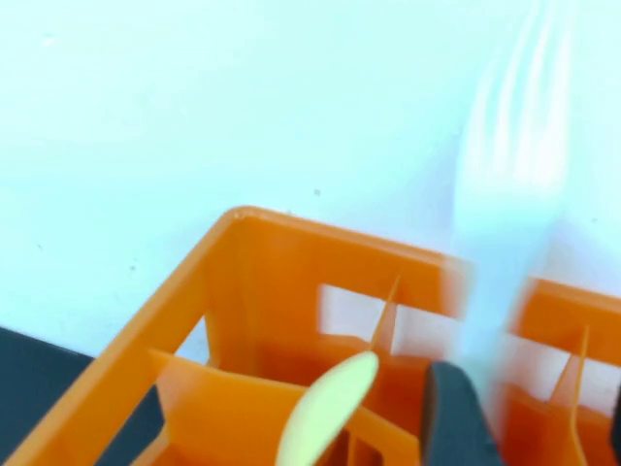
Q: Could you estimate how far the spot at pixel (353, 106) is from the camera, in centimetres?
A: about 22.2 centimetres
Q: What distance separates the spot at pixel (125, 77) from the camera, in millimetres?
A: about 249 millimetres
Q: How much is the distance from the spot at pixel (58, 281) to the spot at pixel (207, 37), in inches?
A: about 7.8 inches
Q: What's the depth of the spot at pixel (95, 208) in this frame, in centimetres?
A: about 30.8 centimetres
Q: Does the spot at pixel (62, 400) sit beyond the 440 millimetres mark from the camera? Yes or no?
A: no
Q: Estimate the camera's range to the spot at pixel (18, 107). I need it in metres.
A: about 0.279 metres
